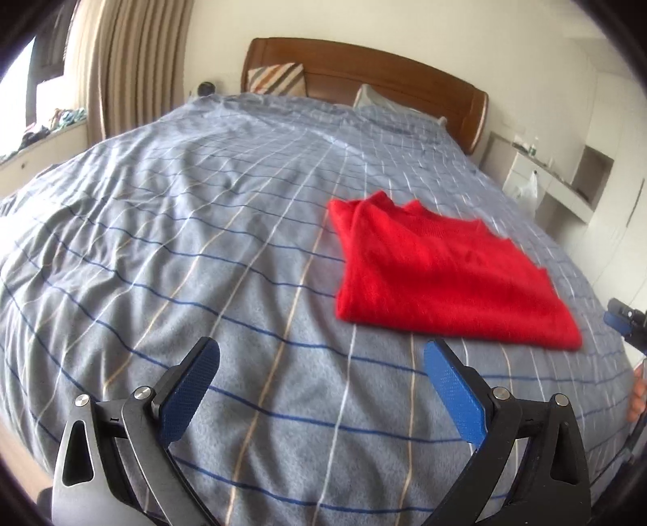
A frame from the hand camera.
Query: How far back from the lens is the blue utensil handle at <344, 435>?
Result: Not in the image
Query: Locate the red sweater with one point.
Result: <441, 271>
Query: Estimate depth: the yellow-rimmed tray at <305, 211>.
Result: Not in this picture
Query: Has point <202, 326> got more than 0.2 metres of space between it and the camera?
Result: Nope
